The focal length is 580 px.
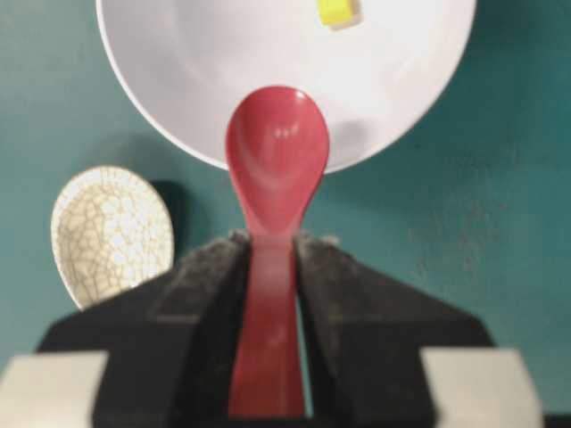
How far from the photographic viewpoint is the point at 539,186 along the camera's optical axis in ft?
0.96

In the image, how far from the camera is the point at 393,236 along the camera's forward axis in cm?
30.3

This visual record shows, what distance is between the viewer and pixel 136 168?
31.4 centimetres

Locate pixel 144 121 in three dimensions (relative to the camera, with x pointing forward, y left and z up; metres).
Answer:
(0.310, 0.074, 0.054)

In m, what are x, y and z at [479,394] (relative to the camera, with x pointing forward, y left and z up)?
(0.072, -0.024, -0.021)

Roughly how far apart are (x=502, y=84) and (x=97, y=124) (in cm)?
21.2

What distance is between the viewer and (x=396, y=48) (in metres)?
0.27

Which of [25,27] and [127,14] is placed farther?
[25,27]

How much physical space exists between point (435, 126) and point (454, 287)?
0.08 meters

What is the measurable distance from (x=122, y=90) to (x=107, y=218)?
0.226 ft

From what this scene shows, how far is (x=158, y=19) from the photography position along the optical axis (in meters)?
0.27

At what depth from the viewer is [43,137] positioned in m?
0.32

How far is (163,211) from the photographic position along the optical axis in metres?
0.28

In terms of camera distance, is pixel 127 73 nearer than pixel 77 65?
Yes

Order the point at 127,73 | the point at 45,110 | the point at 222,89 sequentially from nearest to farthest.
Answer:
the point at 127,73, the point at 222,89, the point at 45,110

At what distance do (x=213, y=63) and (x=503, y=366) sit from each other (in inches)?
9.27

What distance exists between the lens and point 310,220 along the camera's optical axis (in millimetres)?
307

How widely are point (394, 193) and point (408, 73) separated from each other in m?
0.07

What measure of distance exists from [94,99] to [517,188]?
22.7 centimetres

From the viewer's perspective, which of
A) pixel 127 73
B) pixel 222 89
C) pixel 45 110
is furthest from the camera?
pixel 45 110

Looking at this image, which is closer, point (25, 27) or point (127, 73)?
point (127, 73)

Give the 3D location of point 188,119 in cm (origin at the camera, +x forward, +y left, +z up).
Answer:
(25.5, 4.1, 4.5)

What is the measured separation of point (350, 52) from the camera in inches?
10.96
